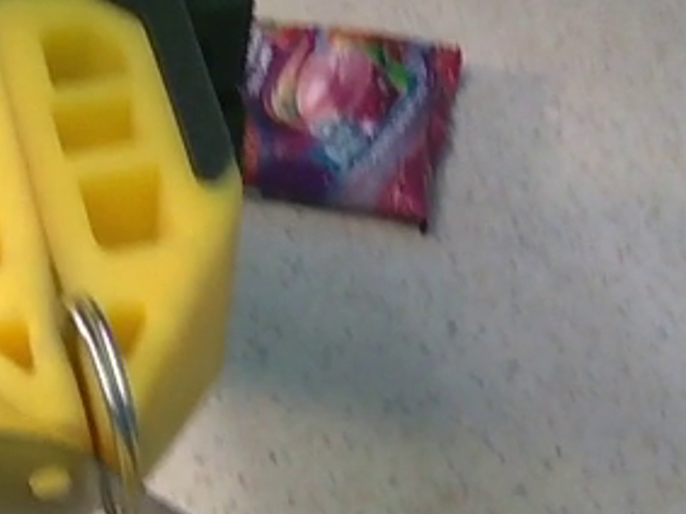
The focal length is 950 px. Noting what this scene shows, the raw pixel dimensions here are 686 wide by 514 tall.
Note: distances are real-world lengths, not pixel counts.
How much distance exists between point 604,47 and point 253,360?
0.961ft

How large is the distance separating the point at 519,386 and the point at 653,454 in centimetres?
4.9

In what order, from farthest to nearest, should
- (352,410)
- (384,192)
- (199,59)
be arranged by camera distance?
(384,192), (352,410), (199,59)

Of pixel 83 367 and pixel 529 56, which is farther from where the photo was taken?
pixel 529 56

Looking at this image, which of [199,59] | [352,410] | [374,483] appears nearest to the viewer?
[199,59]

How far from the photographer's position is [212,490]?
0.319 m

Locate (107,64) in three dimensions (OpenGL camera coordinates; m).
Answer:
(-0.031, 0.025, -0.120)

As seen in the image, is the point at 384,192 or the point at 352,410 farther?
the point at 384,192

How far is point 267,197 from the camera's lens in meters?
0.426

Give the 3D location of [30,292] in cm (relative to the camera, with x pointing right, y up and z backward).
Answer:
(-3.4, -0.4, -9.8)

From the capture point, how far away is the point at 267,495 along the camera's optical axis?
1.048 feet

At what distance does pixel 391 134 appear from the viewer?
429 millimetres

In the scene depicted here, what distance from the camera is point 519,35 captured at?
21.46 inches

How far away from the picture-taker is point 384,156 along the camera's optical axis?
1.382 ft

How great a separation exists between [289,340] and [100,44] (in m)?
0.257

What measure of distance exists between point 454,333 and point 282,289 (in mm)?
70

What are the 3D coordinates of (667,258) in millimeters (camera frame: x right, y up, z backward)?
(132, 0, -418)

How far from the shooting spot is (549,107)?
49.5 centimetres

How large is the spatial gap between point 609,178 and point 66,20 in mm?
372

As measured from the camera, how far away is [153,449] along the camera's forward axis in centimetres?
10.3

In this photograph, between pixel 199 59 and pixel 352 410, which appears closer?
pixel 199 59

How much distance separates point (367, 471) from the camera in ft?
1.084

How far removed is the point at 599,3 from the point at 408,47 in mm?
154
